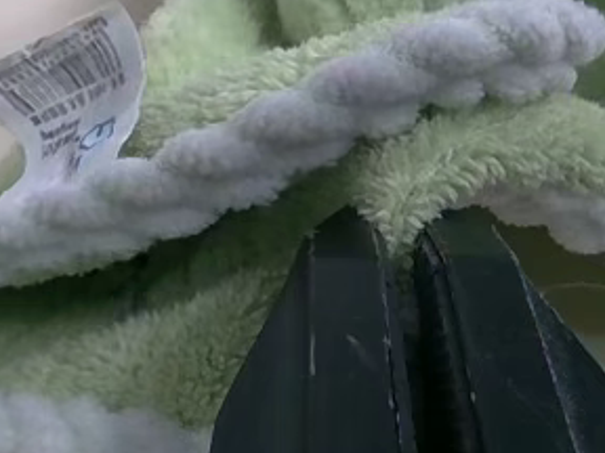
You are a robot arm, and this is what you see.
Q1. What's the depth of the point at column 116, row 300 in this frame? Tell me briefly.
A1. The range from the camera to the point at column 116, row 300 is 108 mm.

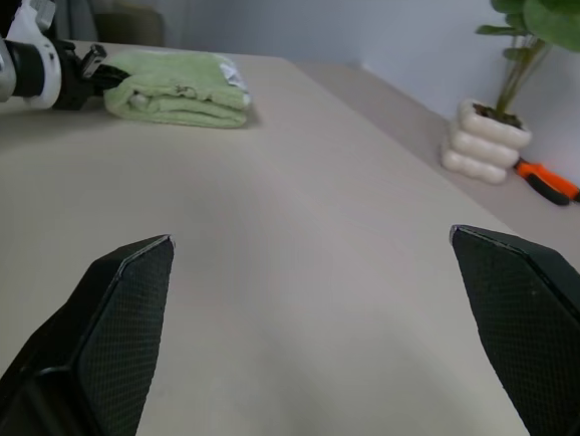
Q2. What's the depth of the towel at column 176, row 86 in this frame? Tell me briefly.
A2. The range from the camera to the towel at column 176, row 86 is 433 mm.

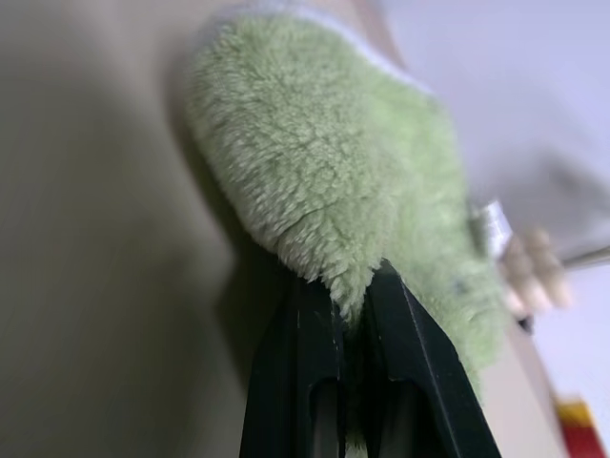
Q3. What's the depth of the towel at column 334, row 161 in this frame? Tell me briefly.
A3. The range from the camera to the towel at column 334, row 161 is 78 mm.

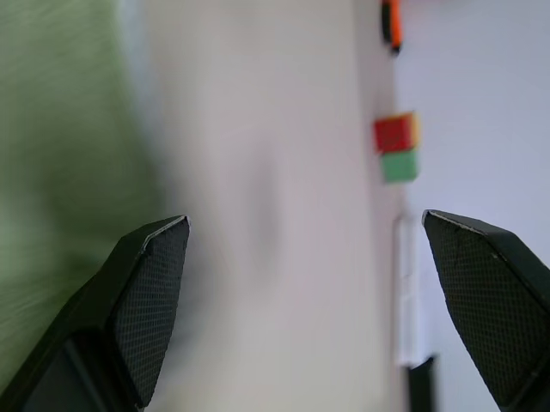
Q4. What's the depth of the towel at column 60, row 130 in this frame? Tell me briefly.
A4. The range from the camera to the towel at column 60, row 130 is 94 mm.

